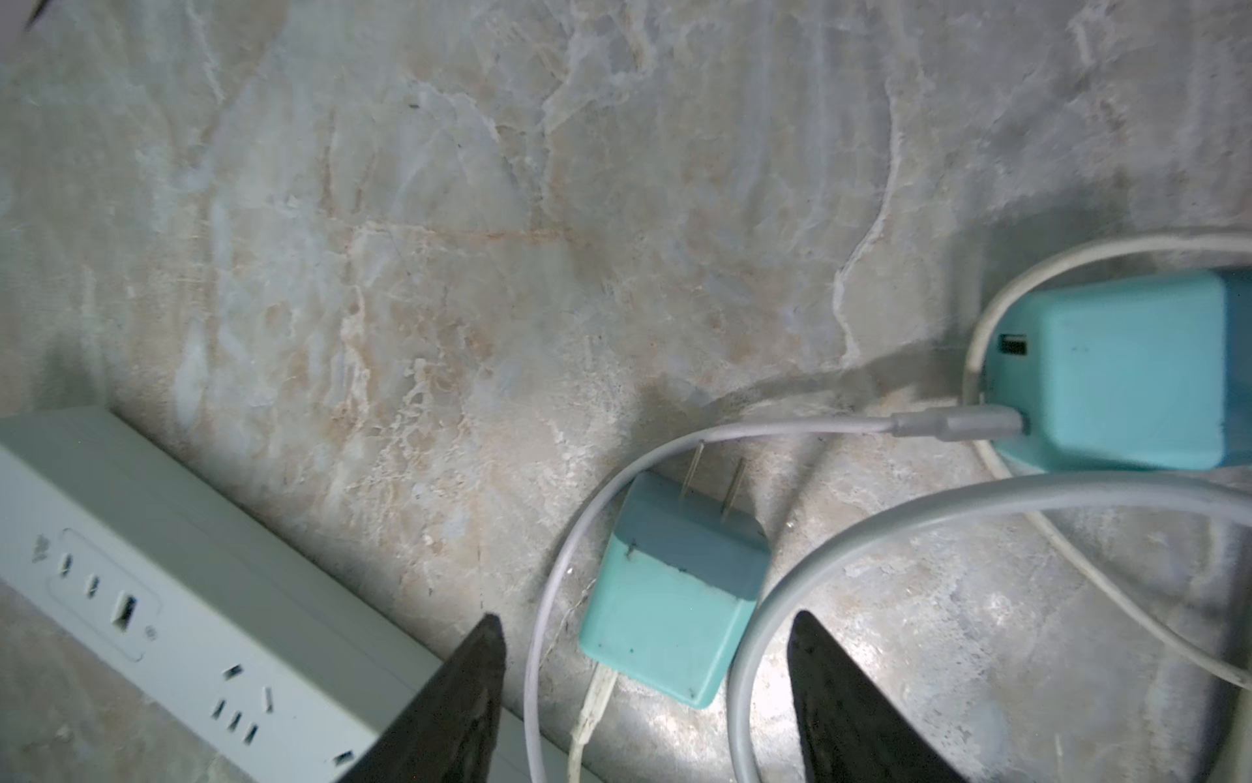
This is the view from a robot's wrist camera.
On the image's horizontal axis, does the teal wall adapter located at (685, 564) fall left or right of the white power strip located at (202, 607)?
right
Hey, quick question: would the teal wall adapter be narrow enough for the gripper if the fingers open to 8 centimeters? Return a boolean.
true
